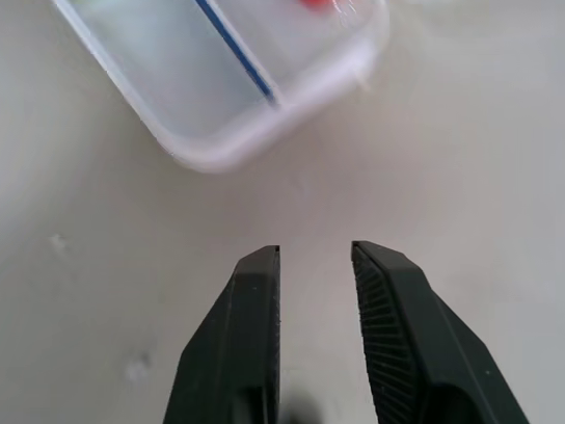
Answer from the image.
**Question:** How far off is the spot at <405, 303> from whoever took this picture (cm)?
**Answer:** 6.8 centimetres

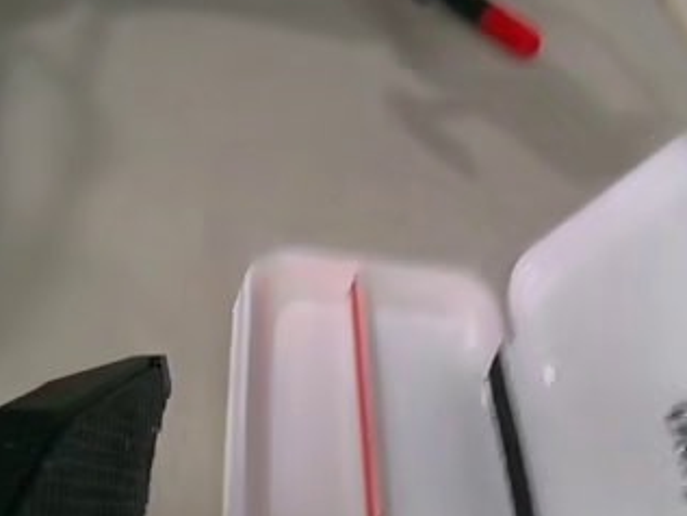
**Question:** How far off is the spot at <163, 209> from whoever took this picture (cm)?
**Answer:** 31.4 centimetres

